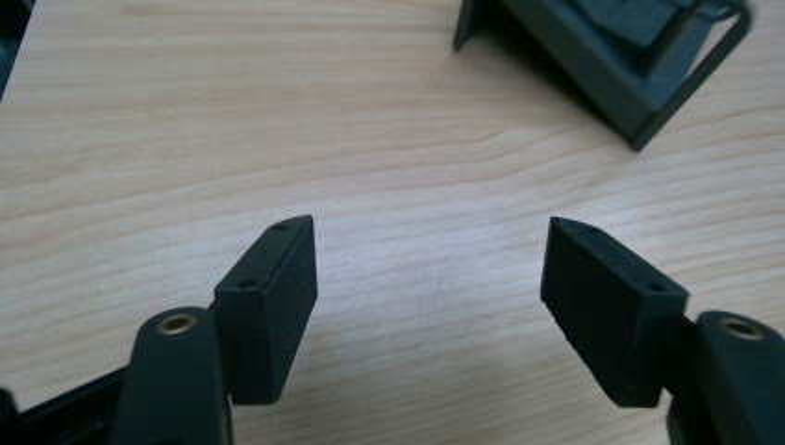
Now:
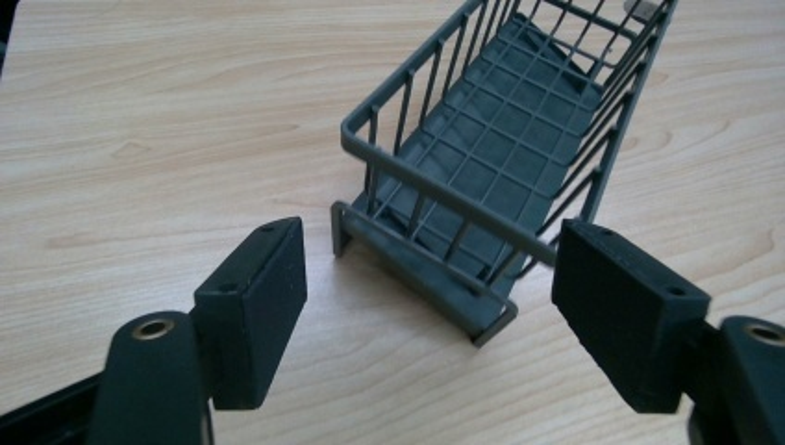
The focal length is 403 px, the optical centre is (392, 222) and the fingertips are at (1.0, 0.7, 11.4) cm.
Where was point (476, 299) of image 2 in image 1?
[642, 82]
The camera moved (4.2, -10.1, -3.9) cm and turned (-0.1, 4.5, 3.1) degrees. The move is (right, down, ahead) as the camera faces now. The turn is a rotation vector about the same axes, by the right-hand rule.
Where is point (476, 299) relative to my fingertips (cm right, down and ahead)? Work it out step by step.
Same point in image 1: (642, 82)
Lens distortion: small
With the camera's turn undone = (642, 82) rotated by (0.1, -4.5, -3.1) degrees = (593, 75)
Shift in y = 75 - 299 = -224 px
Pixels from centre = 75 - 222 = -147 px
Depth = (focal length * move down - pixels from centre * move ahead) / shift = (403 * (-10.1) - (-147) * (-3.9)) / (-224) = (-4070.3 - 573.3) / (-224) = -4643.6 / (-224) = 20.7 cm
Right of the camera = (x - centre x) * depth / focal length = (476 - 392) * 20.7 / 403 = 4.3 cm
Down from the camera = (y - centre y) * depth / focal length = (299 - 222) * 20.7 / 403 = 4.0 cm
Offset = (right, down, depth) - fingertips = (4.3, 4.0, 20.7) - (1.0, 0.7, 11.4) = (3.3, 3.3, 9.3) cm
Between the fingers? no
